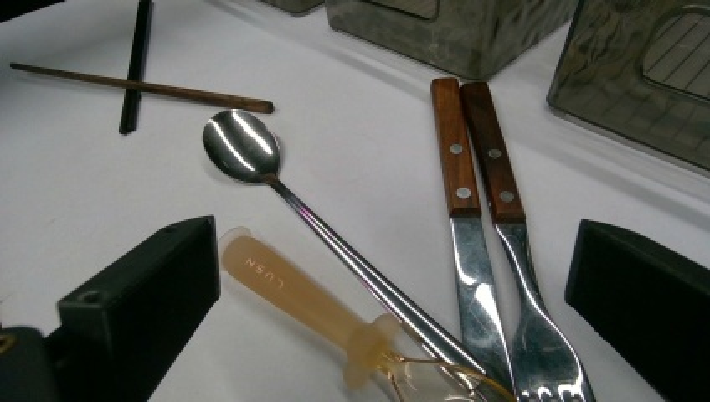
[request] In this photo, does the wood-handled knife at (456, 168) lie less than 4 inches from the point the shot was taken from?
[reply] No.
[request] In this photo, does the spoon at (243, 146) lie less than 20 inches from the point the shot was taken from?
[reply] Yes.
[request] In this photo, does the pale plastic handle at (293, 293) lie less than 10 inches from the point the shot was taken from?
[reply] Yes.
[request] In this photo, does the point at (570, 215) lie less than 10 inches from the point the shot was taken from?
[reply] Yes.
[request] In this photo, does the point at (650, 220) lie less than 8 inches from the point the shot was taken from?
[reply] Yes.
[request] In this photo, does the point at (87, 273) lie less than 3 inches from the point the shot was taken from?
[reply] No.
